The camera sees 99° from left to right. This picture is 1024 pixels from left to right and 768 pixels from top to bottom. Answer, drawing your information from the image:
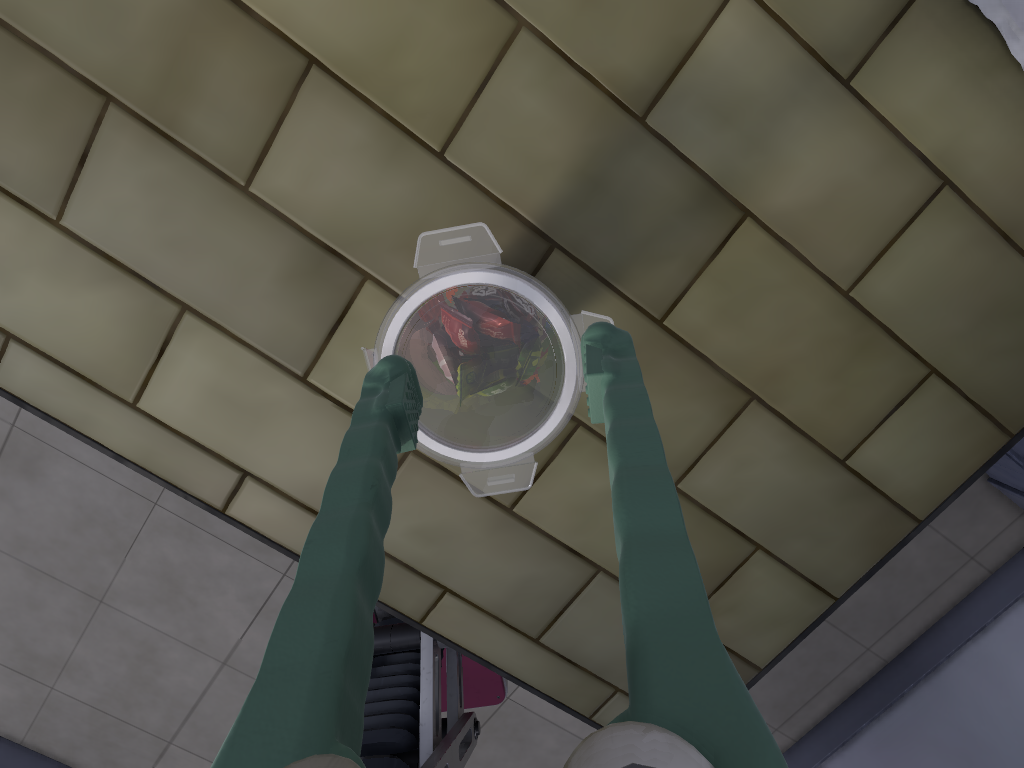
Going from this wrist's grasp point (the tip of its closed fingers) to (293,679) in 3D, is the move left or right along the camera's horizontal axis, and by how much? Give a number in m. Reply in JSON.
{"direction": "left", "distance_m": 0.026}

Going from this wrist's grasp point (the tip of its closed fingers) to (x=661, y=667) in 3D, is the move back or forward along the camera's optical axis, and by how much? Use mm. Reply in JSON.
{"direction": "back", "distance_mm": 118}

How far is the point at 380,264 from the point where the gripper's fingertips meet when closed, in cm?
19.5

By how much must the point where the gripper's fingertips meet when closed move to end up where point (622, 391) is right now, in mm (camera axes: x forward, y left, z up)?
(-50, -36, -8)

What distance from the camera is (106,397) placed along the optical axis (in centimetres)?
35.0

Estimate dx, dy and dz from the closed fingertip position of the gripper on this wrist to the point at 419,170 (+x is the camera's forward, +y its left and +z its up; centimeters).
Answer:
(13.4, 6.0, 14.3)

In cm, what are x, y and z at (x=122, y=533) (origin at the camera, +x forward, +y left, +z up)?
(124.6, 110.3, -42.3)

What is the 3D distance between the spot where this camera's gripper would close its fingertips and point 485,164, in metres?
0.199

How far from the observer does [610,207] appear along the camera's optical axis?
1.031 feet

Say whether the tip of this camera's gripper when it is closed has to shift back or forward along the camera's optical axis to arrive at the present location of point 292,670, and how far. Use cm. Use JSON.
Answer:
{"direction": "back", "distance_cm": 11.0}

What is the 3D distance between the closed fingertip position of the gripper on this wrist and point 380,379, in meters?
0.045

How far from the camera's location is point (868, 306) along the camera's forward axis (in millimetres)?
333

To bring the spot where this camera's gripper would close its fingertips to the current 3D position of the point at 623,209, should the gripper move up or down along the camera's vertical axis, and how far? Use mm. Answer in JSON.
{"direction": "up", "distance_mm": 119}

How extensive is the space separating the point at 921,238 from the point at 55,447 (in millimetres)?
1765

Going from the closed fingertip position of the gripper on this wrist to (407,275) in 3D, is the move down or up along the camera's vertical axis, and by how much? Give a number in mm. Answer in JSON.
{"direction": "up", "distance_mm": 75}

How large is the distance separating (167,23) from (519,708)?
1.727 meters

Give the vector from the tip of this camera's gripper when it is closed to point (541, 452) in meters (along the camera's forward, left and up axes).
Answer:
(0.190, -0.029, -0.062)

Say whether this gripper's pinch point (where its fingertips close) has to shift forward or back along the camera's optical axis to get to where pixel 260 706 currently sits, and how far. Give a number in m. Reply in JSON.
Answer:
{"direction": "back", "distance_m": 0.114}

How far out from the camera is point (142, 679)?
1382 mm

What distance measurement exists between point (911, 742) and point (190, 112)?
2025mm
